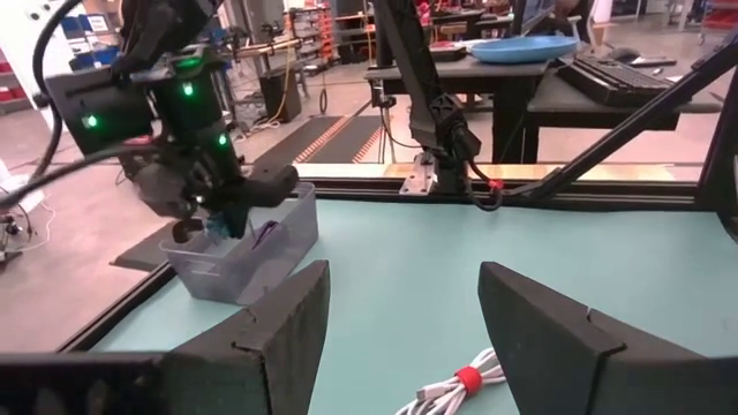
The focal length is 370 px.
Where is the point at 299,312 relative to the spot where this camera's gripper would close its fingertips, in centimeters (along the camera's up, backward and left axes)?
(-0.1, 3.5, 2.5)

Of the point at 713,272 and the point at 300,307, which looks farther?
the point at 713,272

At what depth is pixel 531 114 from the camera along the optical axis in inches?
37.64

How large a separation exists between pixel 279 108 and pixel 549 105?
4.073m

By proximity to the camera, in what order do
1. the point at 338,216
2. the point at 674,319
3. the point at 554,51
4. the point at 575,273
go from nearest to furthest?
1. the point at 674,319
2. the point at 575,273
3. the point at 338,216
4. the point at 554,51

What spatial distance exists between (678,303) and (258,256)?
20.10 inches

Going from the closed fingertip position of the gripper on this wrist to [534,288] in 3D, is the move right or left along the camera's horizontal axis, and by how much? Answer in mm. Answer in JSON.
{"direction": "right", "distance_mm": 27}

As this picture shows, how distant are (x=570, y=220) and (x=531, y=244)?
102mm

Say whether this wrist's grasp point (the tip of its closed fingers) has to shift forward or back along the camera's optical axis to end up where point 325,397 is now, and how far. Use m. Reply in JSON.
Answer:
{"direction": "forward", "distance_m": 0.259}

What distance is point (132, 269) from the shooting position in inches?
90.98

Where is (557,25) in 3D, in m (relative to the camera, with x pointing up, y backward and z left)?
(0.547, -1.087, -0.546)

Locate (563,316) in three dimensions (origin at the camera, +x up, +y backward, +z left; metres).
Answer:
(-0.020, -0.071, -0.037)

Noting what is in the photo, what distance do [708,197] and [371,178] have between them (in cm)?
55.8

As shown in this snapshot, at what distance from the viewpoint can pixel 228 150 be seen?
38.9cm

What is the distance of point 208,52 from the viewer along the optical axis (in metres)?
0.339

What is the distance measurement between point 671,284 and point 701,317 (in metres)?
0.056

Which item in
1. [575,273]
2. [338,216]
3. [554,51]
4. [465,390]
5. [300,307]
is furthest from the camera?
[554,51]

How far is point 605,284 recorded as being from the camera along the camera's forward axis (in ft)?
1.550

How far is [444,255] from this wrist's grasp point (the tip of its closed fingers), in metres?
0.462

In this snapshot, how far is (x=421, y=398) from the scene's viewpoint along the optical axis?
0.332m

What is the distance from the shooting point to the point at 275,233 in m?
0.514

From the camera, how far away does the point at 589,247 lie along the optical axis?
541 mm

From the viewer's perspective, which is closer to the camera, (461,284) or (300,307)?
(300,307)

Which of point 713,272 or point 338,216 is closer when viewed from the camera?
point 713,272

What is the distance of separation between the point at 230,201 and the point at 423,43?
31.1 cm

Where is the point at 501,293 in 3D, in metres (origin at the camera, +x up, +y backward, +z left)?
(-0.020, -0.091, -0.032)

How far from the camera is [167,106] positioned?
1.134 feet
